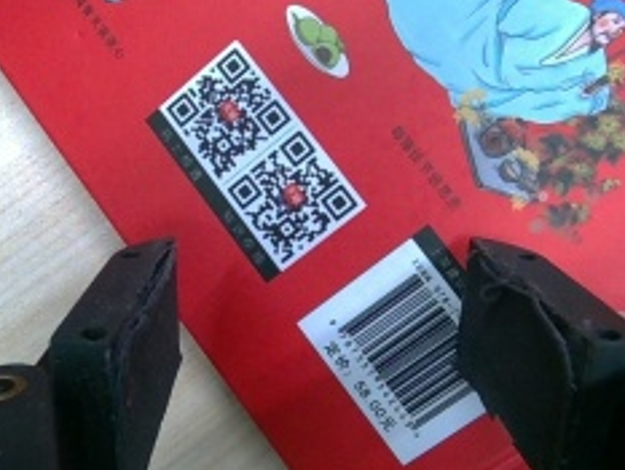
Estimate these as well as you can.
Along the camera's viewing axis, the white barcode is 10 cm out.
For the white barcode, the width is 3 cm.
